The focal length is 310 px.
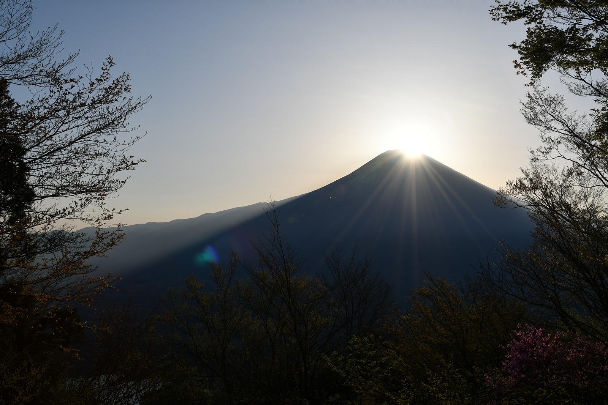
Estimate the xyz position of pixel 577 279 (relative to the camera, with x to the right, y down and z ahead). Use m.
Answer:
(9.62, 2.73, 10.89)

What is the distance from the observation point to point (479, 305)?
13867 mm

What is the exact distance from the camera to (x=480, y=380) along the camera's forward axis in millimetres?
9547

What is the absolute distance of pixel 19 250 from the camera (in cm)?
829

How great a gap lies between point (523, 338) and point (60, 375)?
13.8 m

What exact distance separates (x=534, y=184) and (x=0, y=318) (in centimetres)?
1670

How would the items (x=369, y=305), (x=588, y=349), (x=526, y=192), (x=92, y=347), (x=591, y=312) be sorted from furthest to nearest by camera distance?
(x=369, y=305)
(x=92, y=347)
(x=526, y=192)
(x=591, y=312)
(x=588, y=349)

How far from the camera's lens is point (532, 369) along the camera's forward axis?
7.68m

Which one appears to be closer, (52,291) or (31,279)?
(52,291)

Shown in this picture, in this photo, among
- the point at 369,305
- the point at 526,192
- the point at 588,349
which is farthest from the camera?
the point at 369,305

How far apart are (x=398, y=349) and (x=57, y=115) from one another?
12.7 metres

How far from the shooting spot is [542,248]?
11.8 metres

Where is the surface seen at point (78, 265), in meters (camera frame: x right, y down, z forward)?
(-5.60, 1.58, 7.70)

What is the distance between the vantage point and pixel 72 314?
1055 centimetres

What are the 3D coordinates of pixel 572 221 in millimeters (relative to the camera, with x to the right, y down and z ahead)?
(8711, 616, 10039)

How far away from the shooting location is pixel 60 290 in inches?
307

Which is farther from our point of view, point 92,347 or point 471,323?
point 92,347

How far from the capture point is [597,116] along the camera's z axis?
7.44 m

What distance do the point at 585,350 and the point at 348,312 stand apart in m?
19.3

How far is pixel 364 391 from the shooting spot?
962cm

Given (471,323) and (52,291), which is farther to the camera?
(471,323)

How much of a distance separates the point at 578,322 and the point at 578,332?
3.35ft

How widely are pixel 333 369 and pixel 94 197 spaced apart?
980cm
